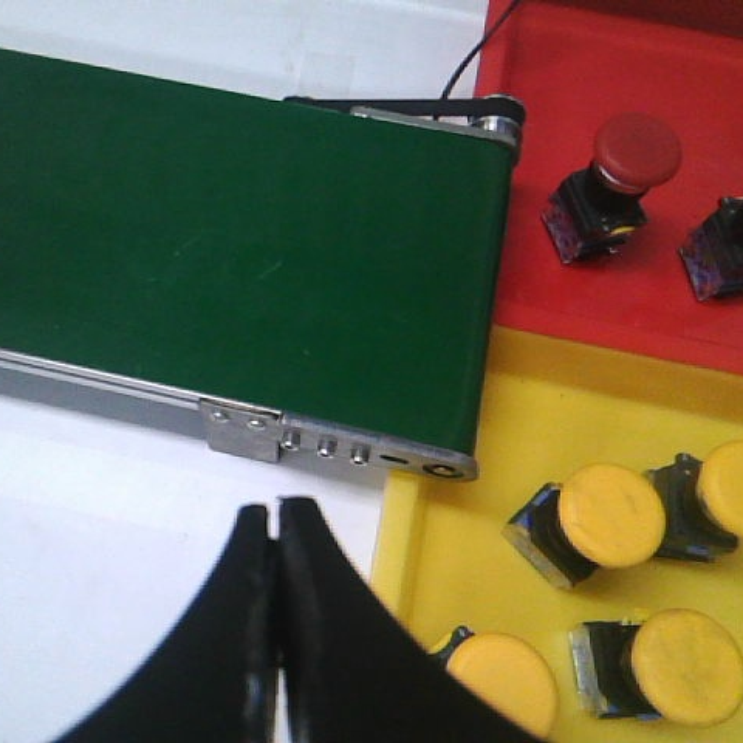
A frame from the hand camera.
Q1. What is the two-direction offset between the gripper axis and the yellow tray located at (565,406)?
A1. Right 13.9 centimeters, then down 8.4 centimeters

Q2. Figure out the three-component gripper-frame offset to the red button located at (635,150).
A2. Right 15.5 centimeters, then up 3.6 centimeters, then forward 25.0 centimeters

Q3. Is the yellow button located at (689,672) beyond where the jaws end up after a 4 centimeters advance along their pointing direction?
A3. Yes

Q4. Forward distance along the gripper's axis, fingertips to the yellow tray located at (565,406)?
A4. Approximately 24.4 centimeters

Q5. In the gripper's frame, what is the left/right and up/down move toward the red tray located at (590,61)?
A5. Right 18.3 centimeters, then up 7.4 centimeters

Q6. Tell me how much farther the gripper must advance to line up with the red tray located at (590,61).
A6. Approximately 38.8 centimeters

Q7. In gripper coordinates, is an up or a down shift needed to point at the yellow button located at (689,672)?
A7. Down

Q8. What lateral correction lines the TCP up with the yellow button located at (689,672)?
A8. Right 13.9 centimeters

